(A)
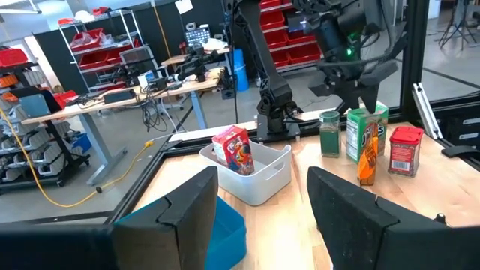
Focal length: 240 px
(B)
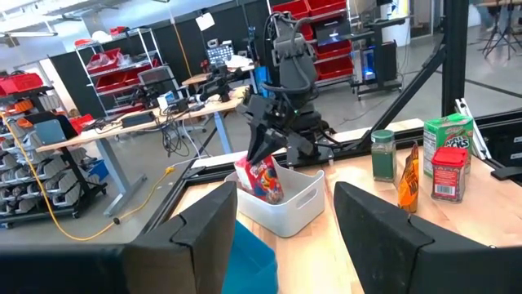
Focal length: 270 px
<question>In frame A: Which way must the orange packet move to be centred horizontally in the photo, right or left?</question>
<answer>left</answer>
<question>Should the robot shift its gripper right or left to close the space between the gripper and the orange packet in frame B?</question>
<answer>right</answer>
